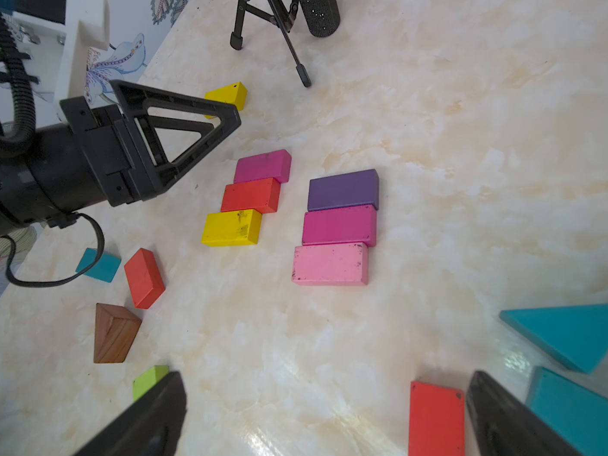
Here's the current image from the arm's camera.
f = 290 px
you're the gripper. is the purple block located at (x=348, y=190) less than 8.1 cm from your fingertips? No.
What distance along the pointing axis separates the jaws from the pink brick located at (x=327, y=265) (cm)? 13 cm.
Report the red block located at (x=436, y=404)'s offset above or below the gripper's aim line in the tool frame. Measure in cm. Down by 7 cm.
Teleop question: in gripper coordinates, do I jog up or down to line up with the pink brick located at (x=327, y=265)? Down.
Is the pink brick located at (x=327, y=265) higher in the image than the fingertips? Yes.
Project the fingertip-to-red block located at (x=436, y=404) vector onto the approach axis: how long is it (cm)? 4 cm.
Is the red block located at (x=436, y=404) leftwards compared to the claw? No.
